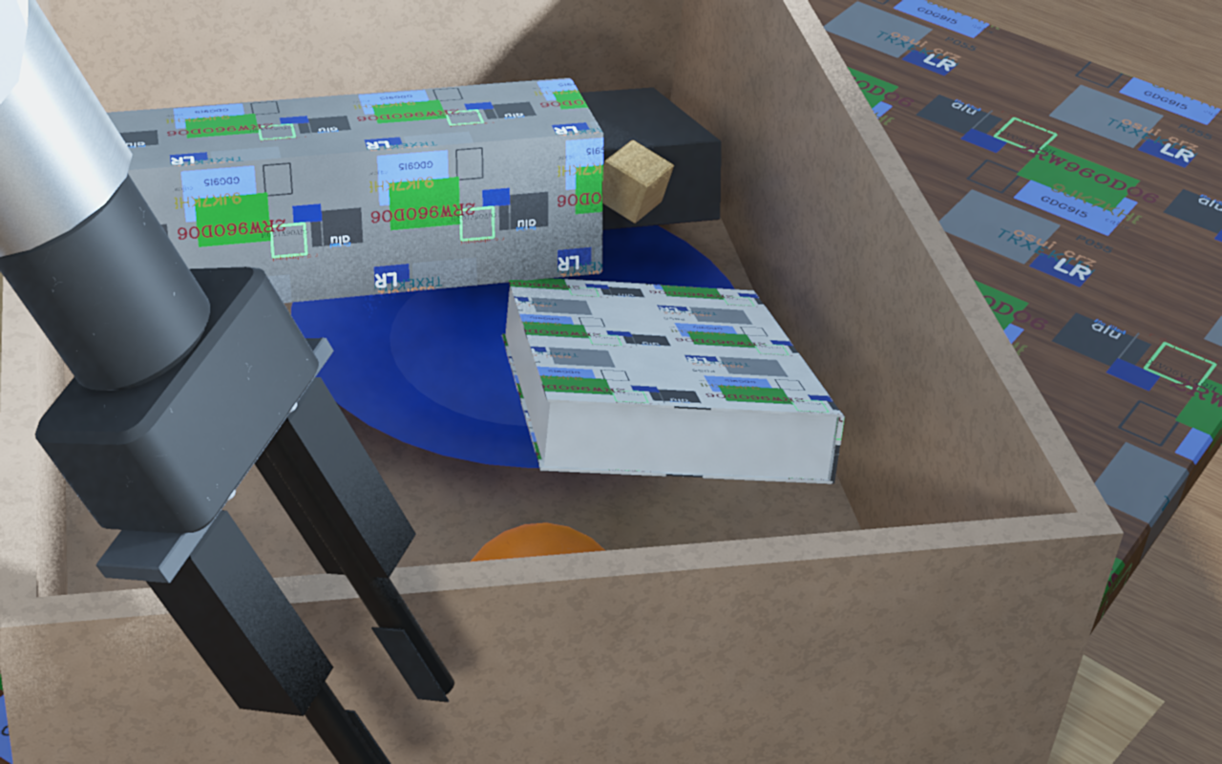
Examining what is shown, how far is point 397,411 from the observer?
1014mm

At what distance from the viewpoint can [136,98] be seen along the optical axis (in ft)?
3.99

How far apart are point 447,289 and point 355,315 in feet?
0.20

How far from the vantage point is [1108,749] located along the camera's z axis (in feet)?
2.95

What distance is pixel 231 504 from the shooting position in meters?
0.97

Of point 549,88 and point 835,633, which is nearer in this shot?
point 835,633

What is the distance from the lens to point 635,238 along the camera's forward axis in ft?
3.76

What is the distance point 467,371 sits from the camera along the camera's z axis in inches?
41.68

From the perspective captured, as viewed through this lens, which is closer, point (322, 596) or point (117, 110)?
point (322, 596)

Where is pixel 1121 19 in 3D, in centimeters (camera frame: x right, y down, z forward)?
(75.6, -53.7, 303.2)

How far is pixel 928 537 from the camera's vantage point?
743 mm

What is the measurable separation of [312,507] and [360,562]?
0.03 m

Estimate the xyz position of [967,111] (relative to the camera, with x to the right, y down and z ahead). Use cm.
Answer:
(23.2, -17.6, 133.3)

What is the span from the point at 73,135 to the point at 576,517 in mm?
518

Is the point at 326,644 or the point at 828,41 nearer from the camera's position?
the point at 326,644

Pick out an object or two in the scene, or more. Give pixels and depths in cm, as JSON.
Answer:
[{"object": "book", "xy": [665, 383], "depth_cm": 81.9}]

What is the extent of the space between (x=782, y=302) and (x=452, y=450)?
8.47 inches

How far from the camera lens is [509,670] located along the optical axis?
0.73m
